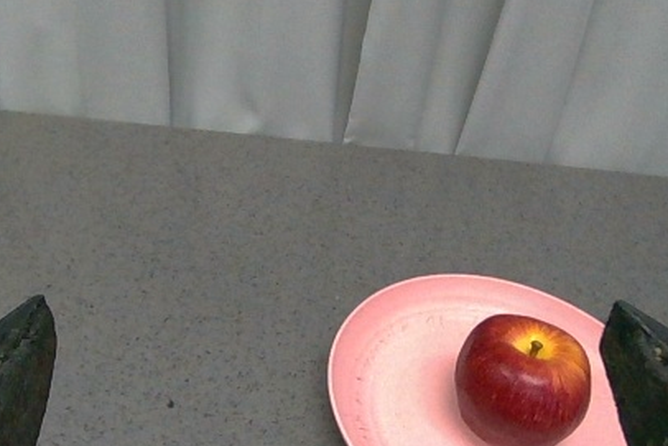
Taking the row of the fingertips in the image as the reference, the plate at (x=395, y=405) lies below it.
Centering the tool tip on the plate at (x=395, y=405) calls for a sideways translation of 79 mm to the right.
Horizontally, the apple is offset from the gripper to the right.
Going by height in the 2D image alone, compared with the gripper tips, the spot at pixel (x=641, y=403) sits lower.
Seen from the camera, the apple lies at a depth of 374 mm.
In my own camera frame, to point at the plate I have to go down.
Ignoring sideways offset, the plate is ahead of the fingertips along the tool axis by 230 mm.
